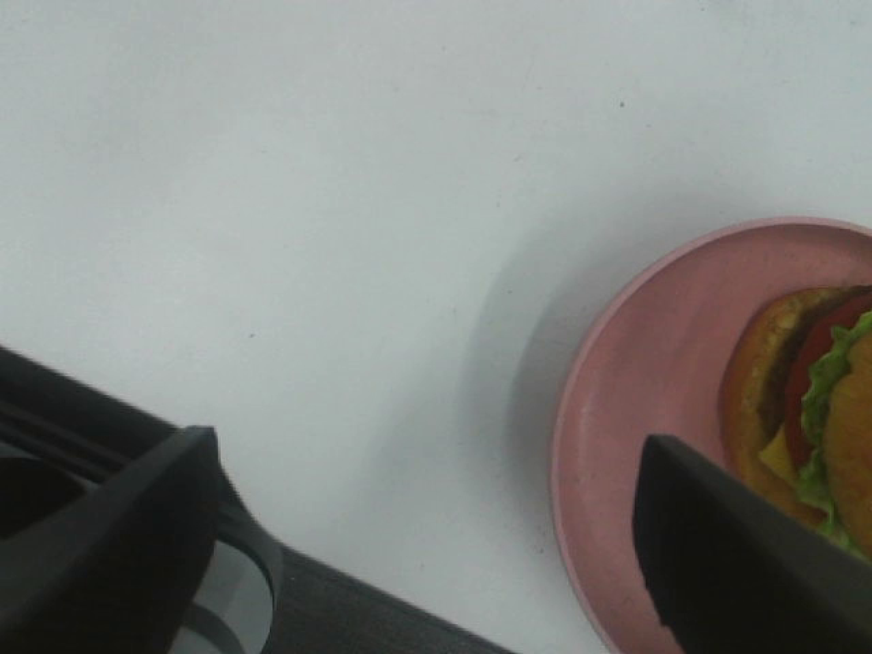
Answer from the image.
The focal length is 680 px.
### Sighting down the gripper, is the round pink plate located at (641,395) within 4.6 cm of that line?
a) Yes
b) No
b

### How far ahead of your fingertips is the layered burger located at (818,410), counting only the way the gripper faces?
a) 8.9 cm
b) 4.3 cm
a

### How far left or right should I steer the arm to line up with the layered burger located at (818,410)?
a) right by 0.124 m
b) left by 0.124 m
a

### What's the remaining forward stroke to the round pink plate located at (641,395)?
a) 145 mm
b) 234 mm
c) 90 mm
a

